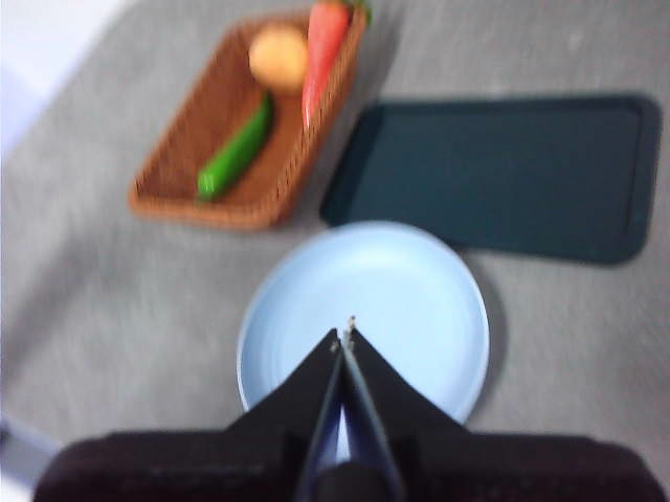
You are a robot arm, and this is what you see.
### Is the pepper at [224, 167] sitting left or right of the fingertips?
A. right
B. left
B

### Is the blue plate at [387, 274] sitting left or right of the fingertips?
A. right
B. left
A

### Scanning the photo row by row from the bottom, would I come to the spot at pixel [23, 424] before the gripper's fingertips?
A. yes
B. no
A

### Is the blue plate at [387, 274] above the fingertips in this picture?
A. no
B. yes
B

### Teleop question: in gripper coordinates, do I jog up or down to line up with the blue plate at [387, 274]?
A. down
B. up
A

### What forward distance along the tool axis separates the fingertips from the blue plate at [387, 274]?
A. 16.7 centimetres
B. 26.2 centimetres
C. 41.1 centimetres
B

